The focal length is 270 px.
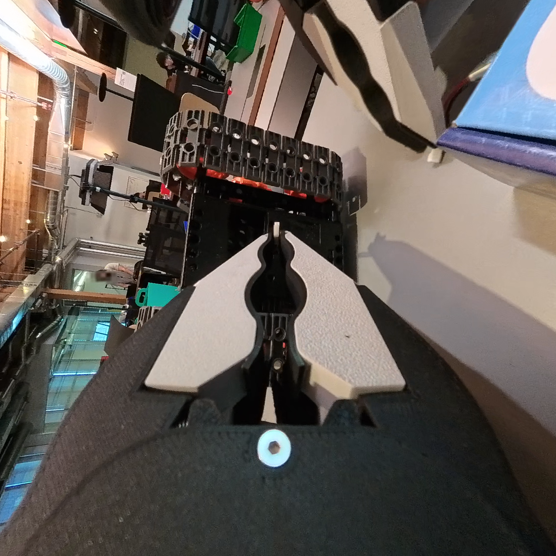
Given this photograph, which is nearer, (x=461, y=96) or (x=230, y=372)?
(x=230, y=372)

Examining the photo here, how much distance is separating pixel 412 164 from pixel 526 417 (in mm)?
137

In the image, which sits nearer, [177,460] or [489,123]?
[177,460]

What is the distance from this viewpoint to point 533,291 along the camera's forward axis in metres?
0.11

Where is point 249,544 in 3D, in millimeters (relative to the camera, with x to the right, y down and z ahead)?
(-4, 39, 41)

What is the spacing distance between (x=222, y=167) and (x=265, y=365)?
0.11m

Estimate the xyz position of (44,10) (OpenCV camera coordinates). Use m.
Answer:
(-2.857, -3.270, 3.047)

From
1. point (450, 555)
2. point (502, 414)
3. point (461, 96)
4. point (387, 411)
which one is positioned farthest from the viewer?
point (461, 96)

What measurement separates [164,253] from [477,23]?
8.790ft

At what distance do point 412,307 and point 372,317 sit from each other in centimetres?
8.6

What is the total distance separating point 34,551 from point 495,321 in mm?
155

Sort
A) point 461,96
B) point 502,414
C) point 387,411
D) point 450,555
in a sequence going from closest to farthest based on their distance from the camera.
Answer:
point 450,555, point 387,411, point 502,414, point 461,96

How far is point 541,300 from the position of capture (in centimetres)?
10.8

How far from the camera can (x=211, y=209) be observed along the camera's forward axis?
150 mm

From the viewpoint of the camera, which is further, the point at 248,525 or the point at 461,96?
the point at 461,96

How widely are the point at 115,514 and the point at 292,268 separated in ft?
0.26

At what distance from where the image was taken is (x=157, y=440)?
0.05 m

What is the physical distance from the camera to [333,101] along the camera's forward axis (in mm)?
241

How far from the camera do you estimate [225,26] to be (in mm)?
2805

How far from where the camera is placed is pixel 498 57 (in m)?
0.08

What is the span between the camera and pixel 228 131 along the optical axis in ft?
0.49

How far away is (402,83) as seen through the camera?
11.7 centimetres

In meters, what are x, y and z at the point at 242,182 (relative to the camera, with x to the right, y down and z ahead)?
(-0.022, -0.058, 0.159)
